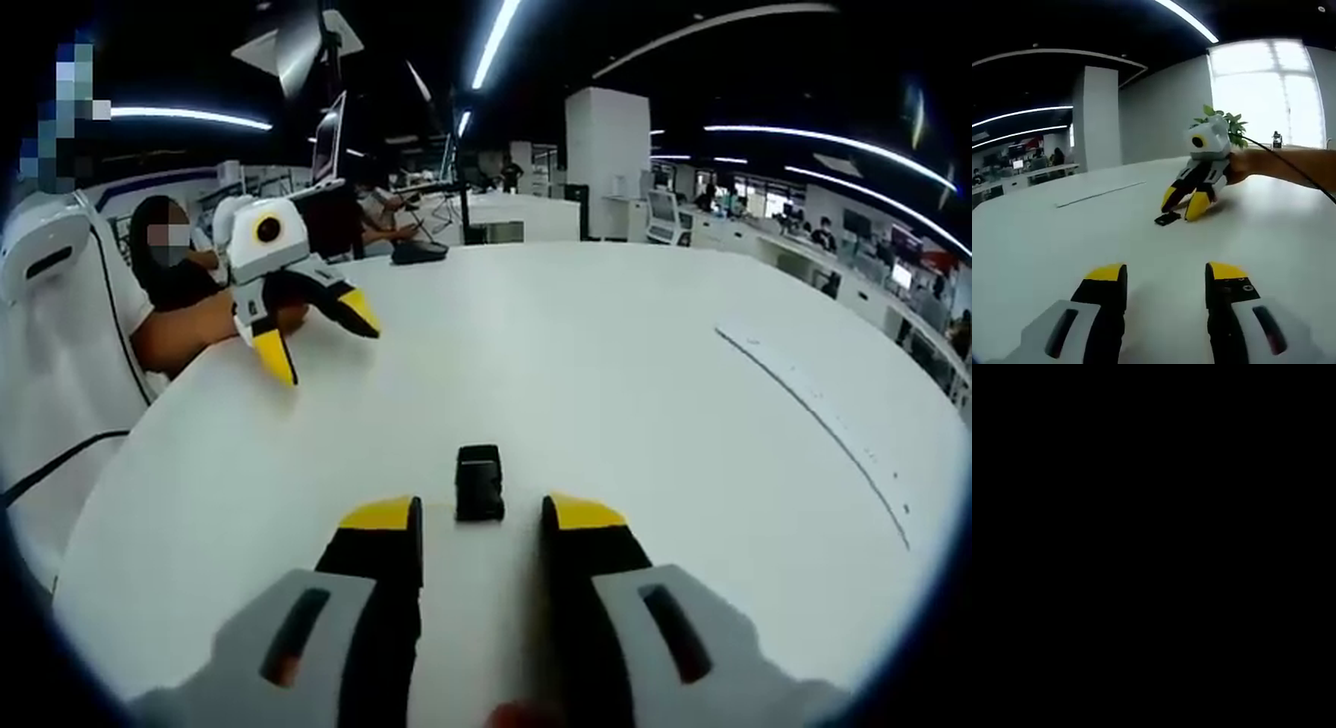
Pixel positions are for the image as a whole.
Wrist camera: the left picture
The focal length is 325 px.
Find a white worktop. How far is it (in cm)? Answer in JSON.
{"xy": [638, 379], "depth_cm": 23.1}
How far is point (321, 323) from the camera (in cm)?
34.1
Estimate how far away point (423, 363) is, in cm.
25.9
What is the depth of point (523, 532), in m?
0.131
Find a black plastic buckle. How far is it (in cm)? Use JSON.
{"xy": [479, 481], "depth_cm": 14.1}
